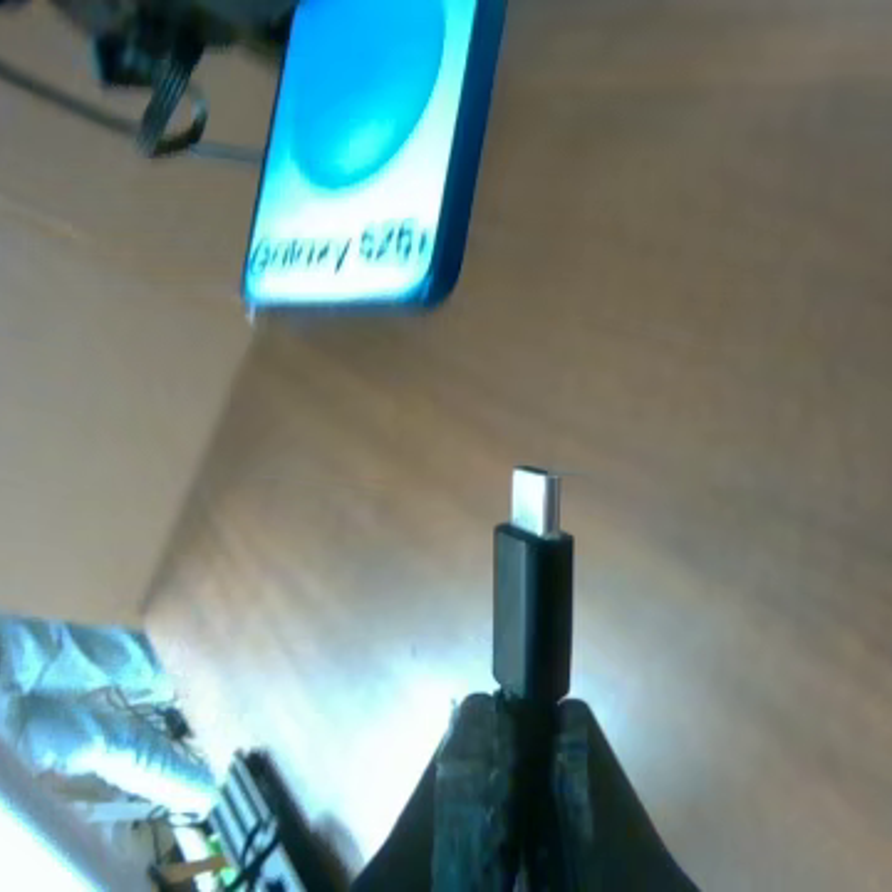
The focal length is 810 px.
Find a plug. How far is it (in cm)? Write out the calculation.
Location: (533, 583)
Endpoints: (533, 469), (533, 707)
Span in pixels = 707 - 469 = 238 px
Actual span ≈ 2.6 cm
Depth = focal length · actual span / span in pixels = 810 · 2.6 / 238 = 8.8 cm
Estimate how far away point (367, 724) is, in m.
0.573
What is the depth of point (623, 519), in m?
0.459
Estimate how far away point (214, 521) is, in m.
0.855
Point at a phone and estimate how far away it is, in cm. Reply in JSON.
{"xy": [365, 149], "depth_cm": 18.8}
